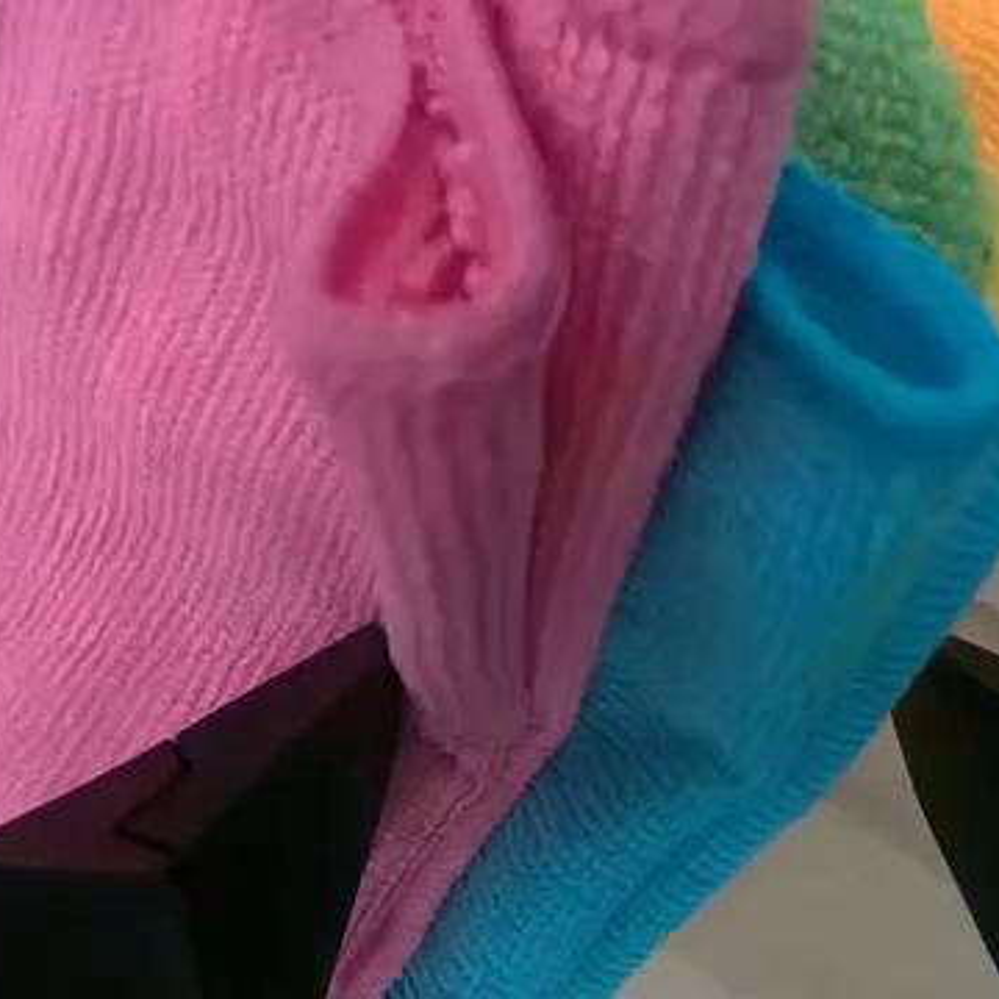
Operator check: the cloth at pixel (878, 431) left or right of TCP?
Right.
